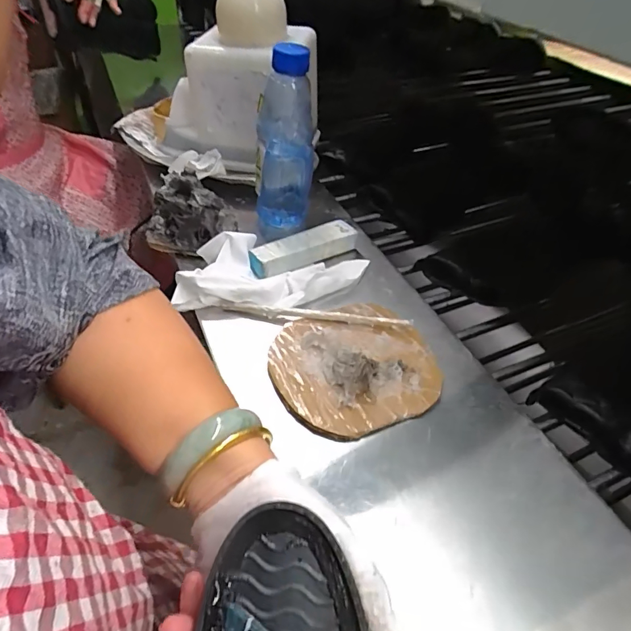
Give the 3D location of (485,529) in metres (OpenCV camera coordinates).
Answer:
(0.129, 0.163, 0.342)

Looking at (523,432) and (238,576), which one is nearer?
(238,576)

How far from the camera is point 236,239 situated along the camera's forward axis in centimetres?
50.8

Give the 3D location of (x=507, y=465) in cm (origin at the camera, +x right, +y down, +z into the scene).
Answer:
(15.5, 12.1, 36.3)

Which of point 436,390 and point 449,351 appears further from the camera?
point 449,351

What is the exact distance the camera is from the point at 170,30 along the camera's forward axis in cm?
143.3

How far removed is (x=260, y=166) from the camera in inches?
21.12

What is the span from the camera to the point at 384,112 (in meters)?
1.230

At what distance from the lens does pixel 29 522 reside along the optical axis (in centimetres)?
15.9

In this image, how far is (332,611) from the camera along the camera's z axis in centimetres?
19.9

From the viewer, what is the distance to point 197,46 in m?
0.577

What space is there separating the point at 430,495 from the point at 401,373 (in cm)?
10.6

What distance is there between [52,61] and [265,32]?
1306 mm

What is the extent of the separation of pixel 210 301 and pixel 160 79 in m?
0.863

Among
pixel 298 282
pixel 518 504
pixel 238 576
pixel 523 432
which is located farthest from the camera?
pixel 298 282

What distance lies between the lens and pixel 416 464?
14.52 inches

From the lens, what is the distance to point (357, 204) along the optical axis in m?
0.718

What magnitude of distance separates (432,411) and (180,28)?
60.56 inches

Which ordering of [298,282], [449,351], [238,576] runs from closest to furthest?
1. [238,576]
2. [449,351]
3. [298,282]

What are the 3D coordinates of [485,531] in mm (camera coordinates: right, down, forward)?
(129, 164, 341)

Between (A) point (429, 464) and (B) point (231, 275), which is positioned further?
(B) point (231, 275)

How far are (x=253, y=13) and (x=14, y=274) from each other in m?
0.559

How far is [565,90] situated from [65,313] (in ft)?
4.200
